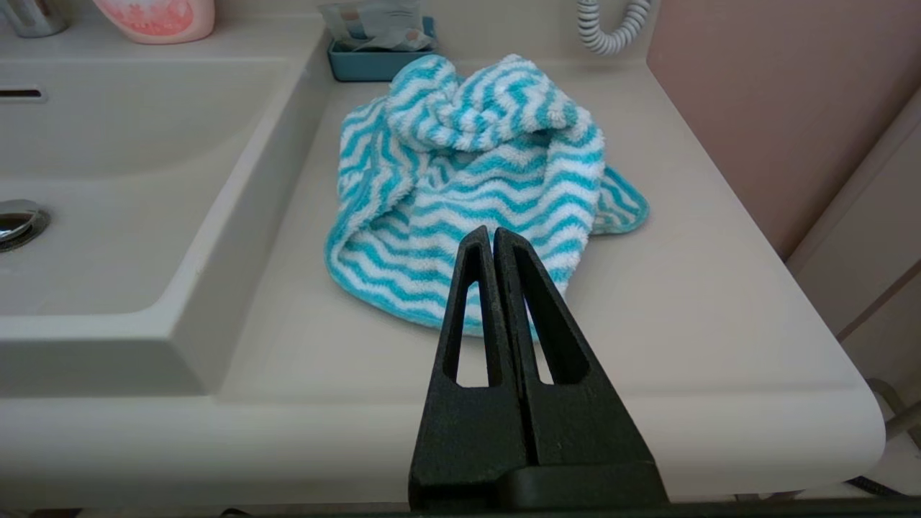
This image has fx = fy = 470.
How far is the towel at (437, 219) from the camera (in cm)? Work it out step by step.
True span ≈ 19.1 cm
Endpoints: (353, 295), (572, 100)
Span in the image = sqrt((572 - 353)^2 + (295 - 100)^2) = 293 px
Distance from the camera = focal length * true span / span in the image = 470 * 19.1 / 293 = 30.6 cm
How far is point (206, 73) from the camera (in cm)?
42.9
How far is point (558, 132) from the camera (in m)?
0.32
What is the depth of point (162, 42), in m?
0.44
